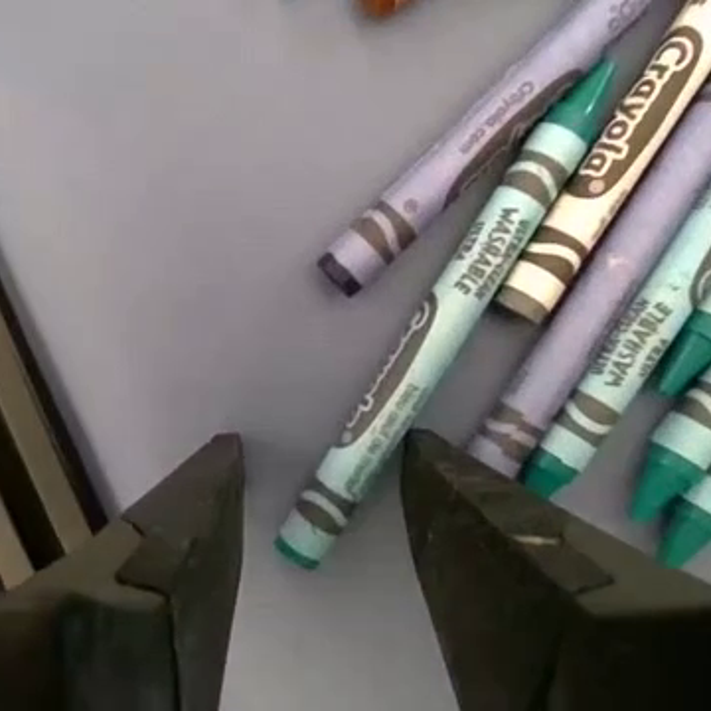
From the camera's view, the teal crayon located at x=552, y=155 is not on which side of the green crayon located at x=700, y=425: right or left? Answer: right
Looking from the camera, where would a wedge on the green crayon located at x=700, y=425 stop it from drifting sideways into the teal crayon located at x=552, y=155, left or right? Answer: left
